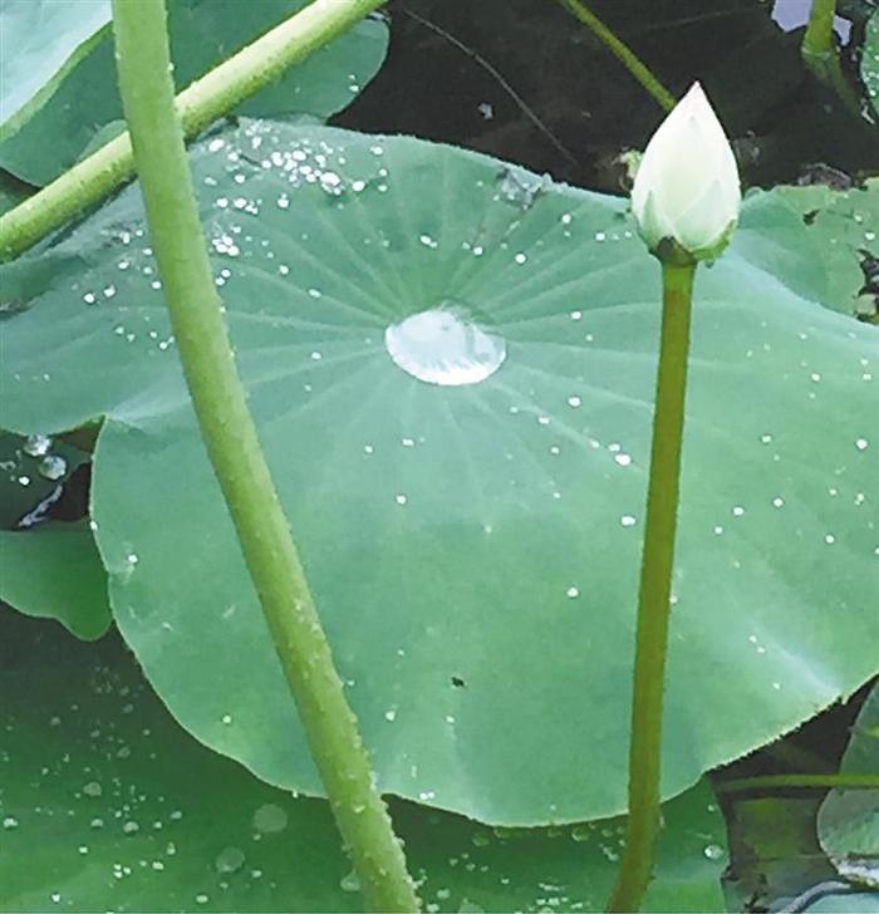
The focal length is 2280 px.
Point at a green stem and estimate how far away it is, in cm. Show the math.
Location: (654, 590)
Opposite edges: (634, 907), (674, 264)
Span in pixels = √((674 - 634)² + (907 - 264)²) = 644 px
Physical span ≈ 24.4 cm
Distance = focal length · physical span / span in pixels = 2280 · 24.4 / 644 = 86.4 cm
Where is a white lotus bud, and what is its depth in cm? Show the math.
Location: (687, 182)
Opposite edges: (683, 255), (695, 83)
Span in pixels = √((695 - 683)² + (255 - 83)²) = 172 px
Physical span ≈ 5.8 cm
Distance = focal length · physical span / span in pixels = 2280 · 5.8 / 172 = 76.9 cm
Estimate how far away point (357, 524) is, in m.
1.067
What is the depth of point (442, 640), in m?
1.040
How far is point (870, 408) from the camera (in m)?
1.151
